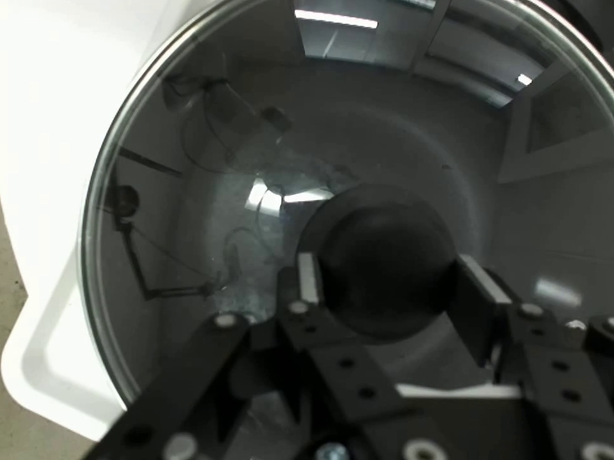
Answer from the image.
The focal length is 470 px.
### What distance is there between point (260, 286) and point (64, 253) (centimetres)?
17.4

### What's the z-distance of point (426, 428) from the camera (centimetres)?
7.7

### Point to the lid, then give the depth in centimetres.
(396, 122), 21.1 cm

